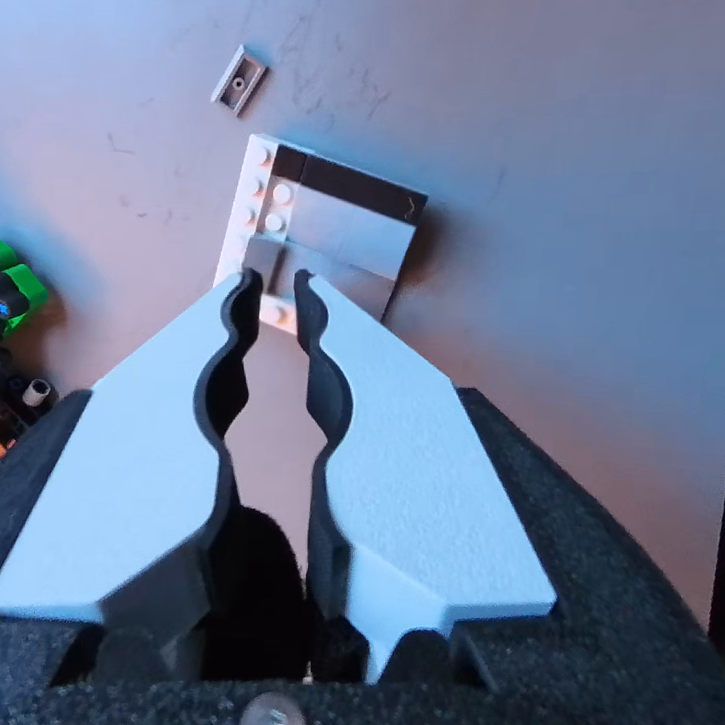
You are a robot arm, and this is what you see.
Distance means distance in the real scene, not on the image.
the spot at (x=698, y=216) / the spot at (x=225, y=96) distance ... 12cm
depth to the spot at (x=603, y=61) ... 13cm
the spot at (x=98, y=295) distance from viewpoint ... 18cm
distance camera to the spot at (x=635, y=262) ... 15cm
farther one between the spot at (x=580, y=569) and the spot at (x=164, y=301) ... the spot at (x=164, y=301)
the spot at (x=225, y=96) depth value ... 15cm
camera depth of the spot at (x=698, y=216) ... 14cm
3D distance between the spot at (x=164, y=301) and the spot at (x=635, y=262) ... 14cm
